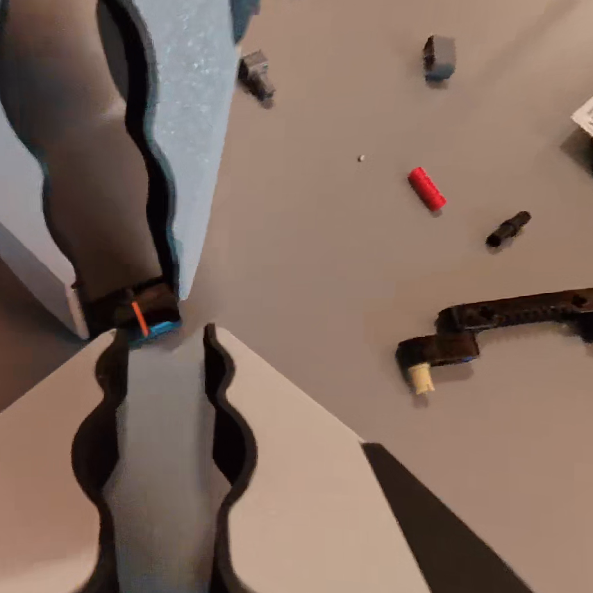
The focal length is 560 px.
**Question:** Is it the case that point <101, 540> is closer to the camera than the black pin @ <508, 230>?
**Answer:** Yes

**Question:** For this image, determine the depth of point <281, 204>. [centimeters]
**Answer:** 19.1 cm

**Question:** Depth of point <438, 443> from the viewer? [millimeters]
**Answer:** 172 mm

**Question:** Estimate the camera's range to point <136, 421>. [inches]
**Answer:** 5.7 in

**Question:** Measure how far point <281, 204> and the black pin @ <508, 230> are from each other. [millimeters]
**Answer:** 74 mm

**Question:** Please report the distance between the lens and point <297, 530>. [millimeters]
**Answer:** 76 mm

